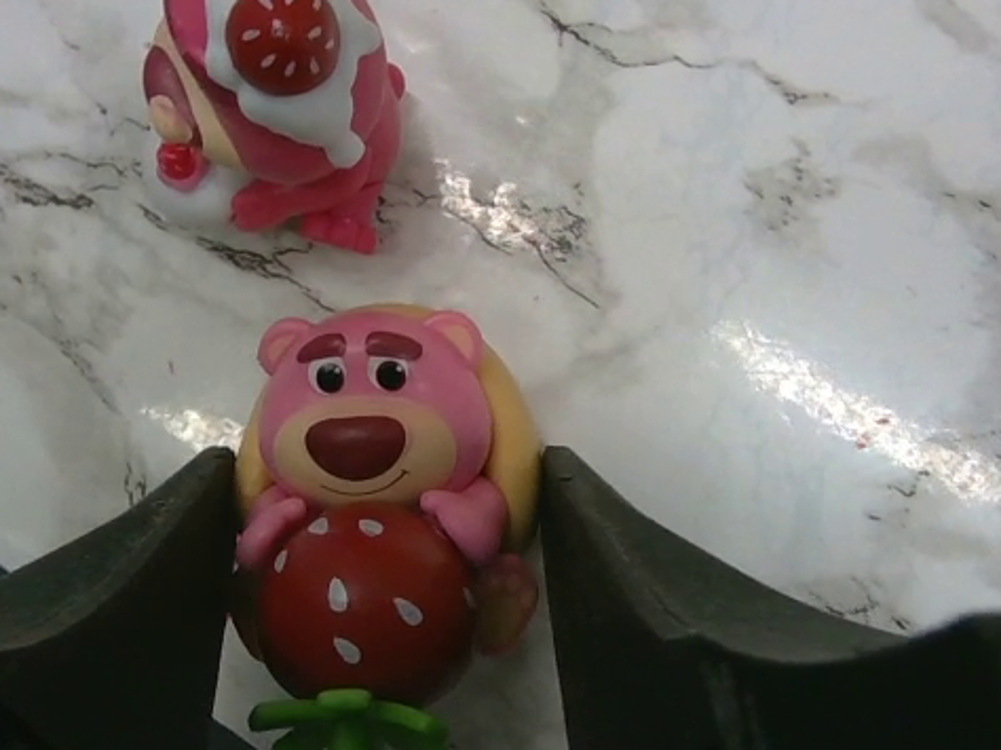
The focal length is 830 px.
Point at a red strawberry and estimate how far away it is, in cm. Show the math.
Position in the image: (364, 596)
Endpoints: (257, 592), (472, 611)
Span in pixels = sqrt((472 - 257)**2 + (611 - 592)**2) = 216 px
Real span ~ 3.0 cm
Depth = focal length * real span / span in pixels = 830 * 3.0 / 216 = 11.5 cm
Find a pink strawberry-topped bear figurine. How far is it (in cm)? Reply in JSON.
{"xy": [275, 89], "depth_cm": 10.0}
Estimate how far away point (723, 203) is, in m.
0.151
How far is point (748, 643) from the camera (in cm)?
6.5
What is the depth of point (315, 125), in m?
0.107
